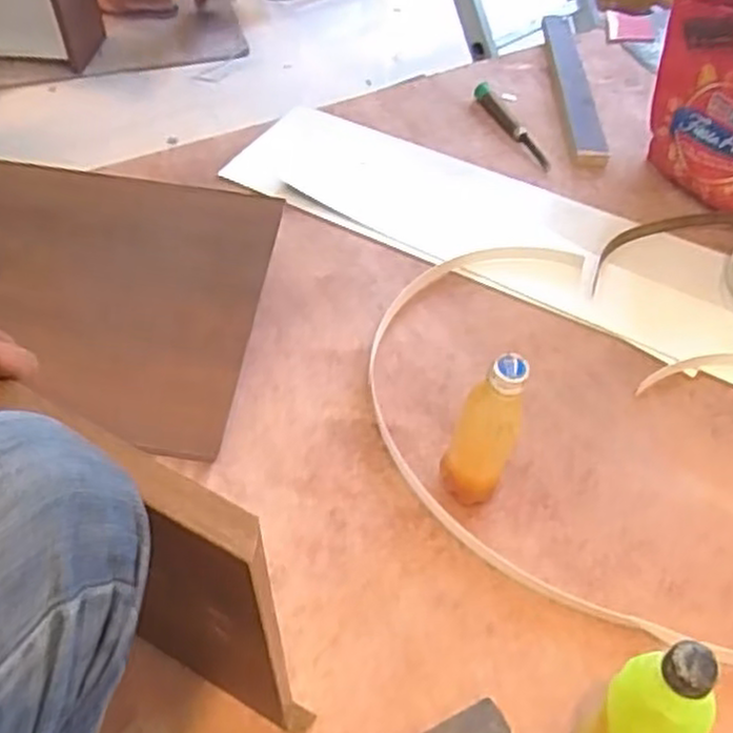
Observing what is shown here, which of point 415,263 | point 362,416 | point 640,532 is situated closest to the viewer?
point 640,532

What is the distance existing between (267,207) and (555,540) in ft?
1.558

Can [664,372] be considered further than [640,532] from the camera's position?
Yes

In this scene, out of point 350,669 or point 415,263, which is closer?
point 350,669

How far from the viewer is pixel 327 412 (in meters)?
0.825

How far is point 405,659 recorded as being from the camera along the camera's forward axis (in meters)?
0.671

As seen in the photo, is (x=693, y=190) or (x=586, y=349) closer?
(x=586, y=349)

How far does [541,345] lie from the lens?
0.881m

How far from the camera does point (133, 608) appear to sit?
34.9 cm

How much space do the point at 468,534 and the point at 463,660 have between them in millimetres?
118

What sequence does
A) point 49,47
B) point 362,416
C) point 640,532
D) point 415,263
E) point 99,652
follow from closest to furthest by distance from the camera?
1. point 99,652
2. point 640,532
3. point 362,416
4. point 415,263
5. point 49,47

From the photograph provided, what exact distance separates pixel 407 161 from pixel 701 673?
791 millimetres

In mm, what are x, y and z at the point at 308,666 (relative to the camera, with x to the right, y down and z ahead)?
(-49, 256, 662)

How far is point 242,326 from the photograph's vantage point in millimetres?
806

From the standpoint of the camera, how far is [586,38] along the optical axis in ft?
4.309

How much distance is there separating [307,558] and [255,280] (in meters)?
0.300

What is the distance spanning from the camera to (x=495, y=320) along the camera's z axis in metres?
0.916

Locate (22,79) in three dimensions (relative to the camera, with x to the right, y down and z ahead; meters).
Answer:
(-0.797, -0.666, 1.786)

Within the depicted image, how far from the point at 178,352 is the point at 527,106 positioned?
2.244ft

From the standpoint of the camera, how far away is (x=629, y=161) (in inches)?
44.30

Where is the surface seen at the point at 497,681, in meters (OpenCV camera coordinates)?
(0.111, 0.267, 0.657)

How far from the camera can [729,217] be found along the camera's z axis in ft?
3.293

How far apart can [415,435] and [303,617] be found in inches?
8.79
